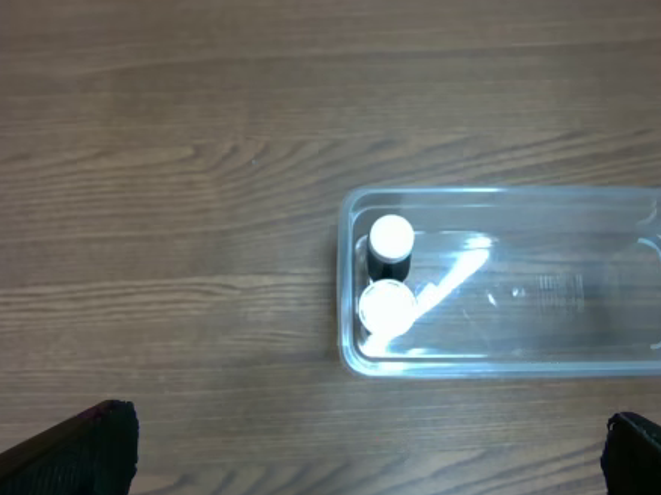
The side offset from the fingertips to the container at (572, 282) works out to 18.4 cm right.
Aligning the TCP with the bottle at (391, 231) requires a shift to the right.
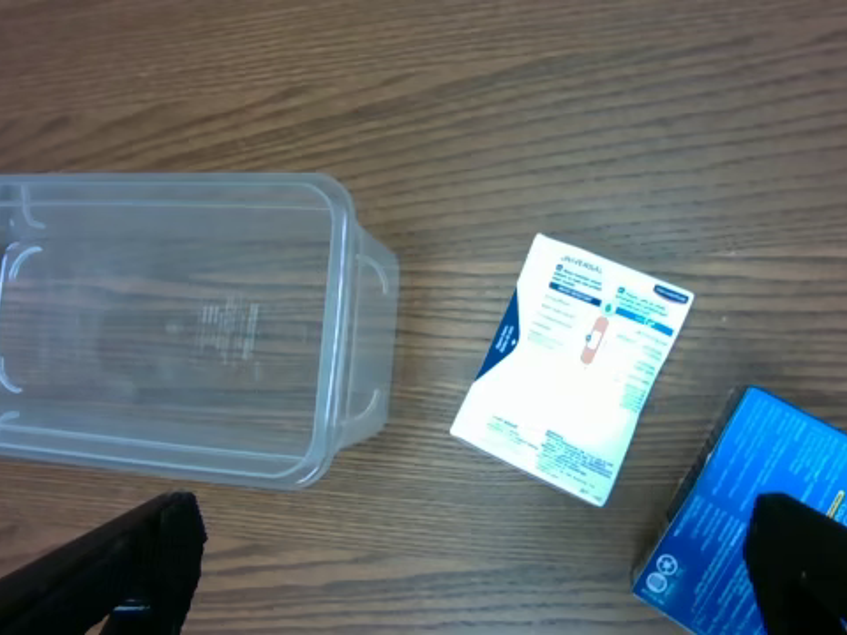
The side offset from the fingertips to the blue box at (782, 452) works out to 14.0 cm right.
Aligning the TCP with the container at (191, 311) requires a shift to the left.
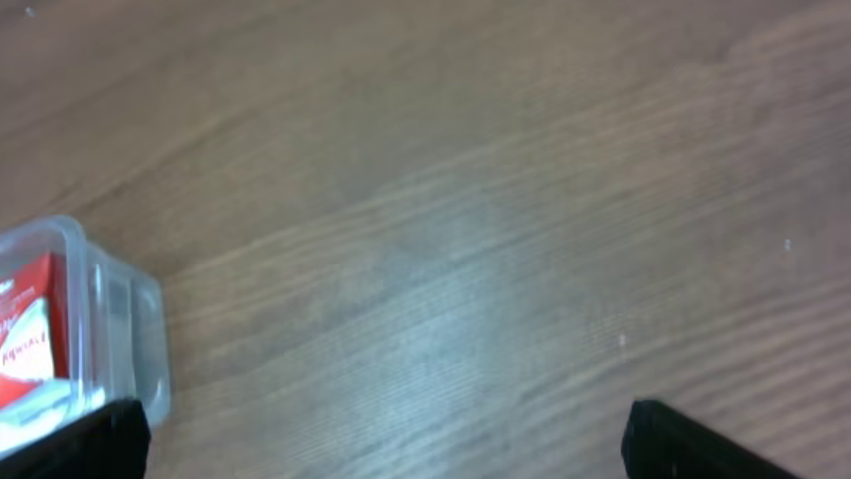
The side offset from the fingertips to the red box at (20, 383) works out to 21.3 cm left.
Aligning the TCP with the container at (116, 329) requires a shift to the left.
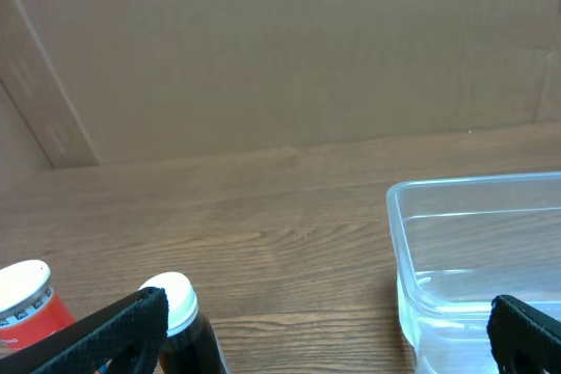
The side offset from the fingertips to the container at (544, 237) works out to 19.4 cm right.
